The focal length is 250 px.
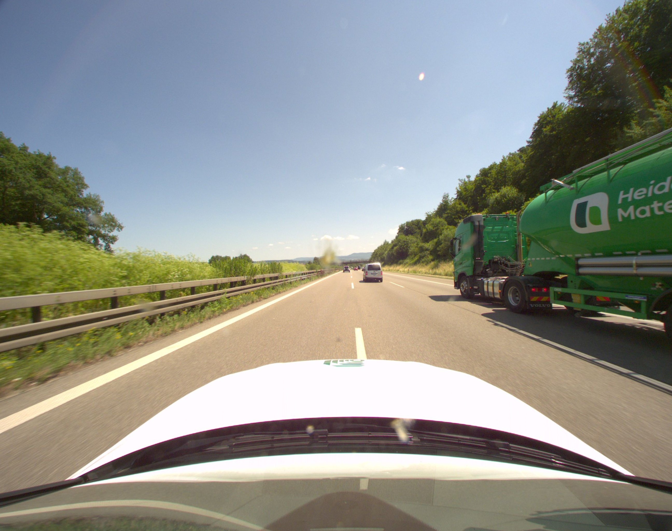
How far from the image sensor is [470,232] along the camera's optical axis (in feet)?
36.4

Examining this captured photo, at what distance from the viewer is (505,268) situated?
9733 mm

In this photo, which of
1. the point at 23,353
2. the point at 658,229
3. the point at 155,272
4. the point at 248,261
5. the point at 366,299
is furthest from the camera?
the point at 248,261

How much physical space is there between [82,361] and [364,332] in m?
5.01

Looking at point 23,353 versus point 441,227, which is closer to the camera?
point 23,353

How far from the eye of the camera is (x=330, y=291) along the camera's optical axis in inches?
606

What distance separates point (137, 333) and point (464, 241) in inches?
480

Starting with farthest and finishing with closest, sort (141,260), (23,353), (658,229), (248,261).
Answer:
(248,261)
(141,260)
(658,229)
(23,353)

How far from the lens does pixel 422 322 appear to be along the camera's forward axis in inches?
264

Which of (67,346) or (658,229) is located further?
(658,229)

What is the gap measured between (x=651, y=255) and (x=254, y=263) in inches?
574

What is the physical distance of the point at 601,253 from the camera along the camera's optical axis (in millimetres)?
5542

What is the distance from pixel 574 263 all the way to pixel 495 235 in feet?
10.9

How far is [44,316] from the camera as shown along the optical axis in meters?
4.52

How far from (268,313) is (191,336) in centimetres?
283

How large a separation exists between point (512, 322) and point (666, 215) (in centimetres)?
342

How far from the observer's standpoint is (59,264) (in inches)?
192

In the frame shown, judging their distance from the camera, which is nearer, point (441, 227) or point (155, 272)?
point (155, 272)

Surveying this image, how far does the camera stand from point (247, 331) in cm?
604

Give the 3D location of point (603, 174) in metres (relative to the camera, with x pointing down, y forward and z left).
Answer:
(-1.92, 5.49, -5.74)

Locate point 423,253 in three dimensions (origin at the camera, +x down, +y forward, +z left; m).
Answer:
(-2.17, 55.53, -18.31)

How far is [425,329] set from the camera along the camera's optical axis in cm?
604

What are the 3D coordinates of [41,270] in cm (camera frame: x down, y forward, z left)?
(10, 429, 509)
